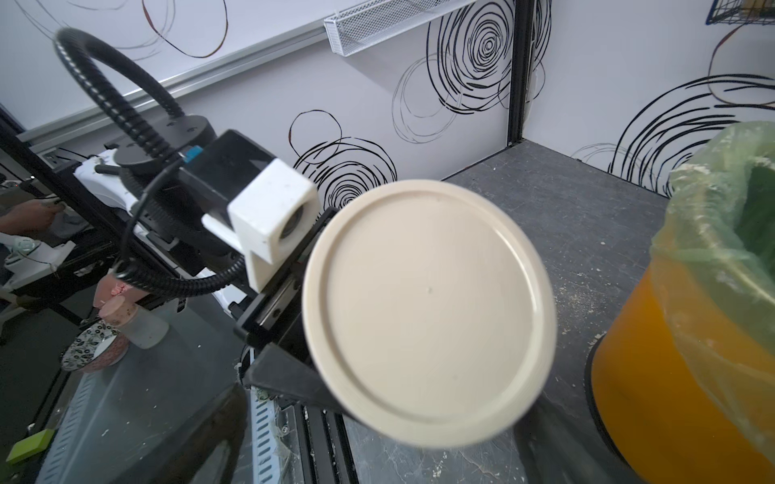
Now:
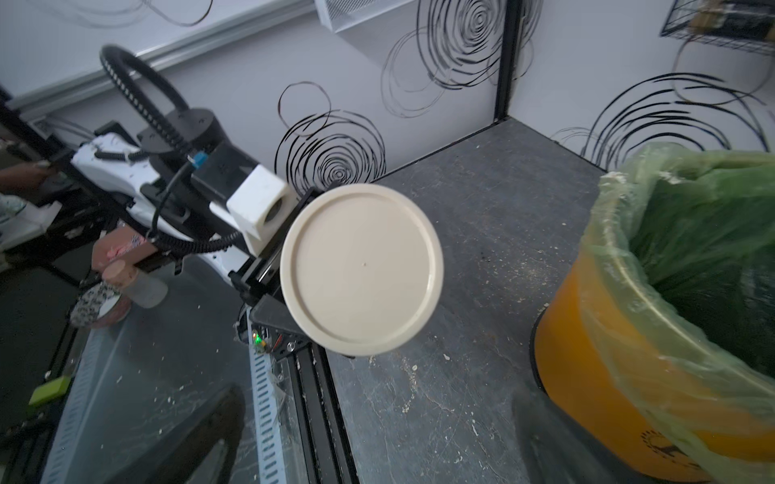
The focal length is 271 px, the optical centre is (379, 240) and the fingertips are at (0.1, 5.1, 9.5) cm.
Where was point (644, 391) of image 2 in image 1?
out of view
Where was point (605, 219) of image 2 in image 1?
[696, 215]
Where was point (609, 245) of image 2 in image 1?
[714, 247]
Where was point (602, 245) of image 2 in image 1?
[703, 247]
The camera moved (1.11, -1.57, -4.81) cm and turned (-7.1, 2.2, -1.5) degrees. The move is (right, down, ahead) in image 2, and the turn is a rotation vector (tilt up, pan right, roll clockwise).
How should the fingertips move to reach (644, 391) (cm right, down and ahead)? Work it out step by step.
Same point in image 1: out of view, so can't triangulate
Depth ~ 19.9 cm
Right of the camera ~ 19.6 cm
Down from the camera ~ 10.4 cm
From the fingertips = (right, down, depth) - fingertips = (19.6, 10.4, 19.9) - (0.1, 5.1, 9.5) = (19.5, 5.3, 10.4) cm
Would closing now pinch that exact spot? no
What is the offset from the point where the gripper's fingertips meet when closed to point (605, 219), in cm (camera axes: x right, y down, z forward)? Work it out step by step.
Same point in image 1: (696, 215)
Lens distortion: small
With the camera's turn undone = (696, 215) rotated by (7.1, -2.2, 1.5) degrees = (678, 190)
Parallax in x = 678 - 605 = 73 px
Pixels from centre = 678 - 379 = 299 px
Depth = (focal length * move right - pixels from centre * move ahead) / parallax = (271 * 1.11 - 299 * (-4.81)) / 73 = (300.81 - (-1438.19)) / 73 = 1739 / 73 = 23.8 cm
Right of the camera = (x - centre x) * depth / focal length = (605 - 379) * 23.8 / 271 = 19.8 cm
Down from the camera = (y - centre y) * depth / focal length = (219 - 240) * 23.8 / 271 = -1.8 cm
From the fingertips = (right, down, depth) - fingertips = (19.8, -1.8, 23.8) - (0.1, 5.1, 9.5) = (19.7, -6.9, 14.3) cm
Would closing now pinch that exact spot? no
